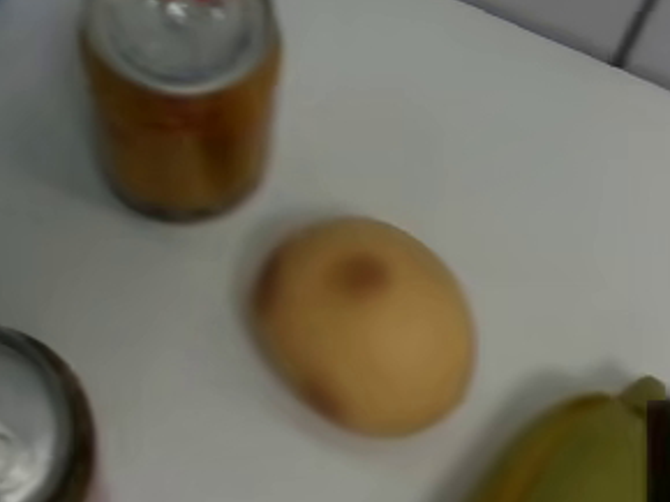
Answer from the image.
> Find the real distance, not the image one, between the spot at (x=361, y=327) and the spot at (x=211, y=341). No need to be exact.
7 centimeters
> Identify the one closer to the camera: the spot at (x=47, y=98) or the spot at (x=361, y=327).
The spot at (x=361, y=327)
> Does the camera see the spot at (x=331, y=102) from a shorter distance than the spot at (x=160, y=160)? Answer yes or no.
No
> Quick check: how far is the spot at (x=160, y=160) from the spot at (x=47, y=98)? No need to be exact.
9 centimeters
> Give the 3D distance separating the spot at (x=331, y=102) and the spot at (x=63, y=68). No need to be exact.
10 centimeters
> How far off is the spot at (x=63, y=68) from whoever took this picture? No need to be exact.
49 centimeters
> Check whether the distance from the camera to the spot at (x=643, y=204) is below 30 centimeters. Answer yes or no.
No
> Could you estimate how far the spot at (x=211, y=341) is from the camera? No need to be exact.
45 centimeters
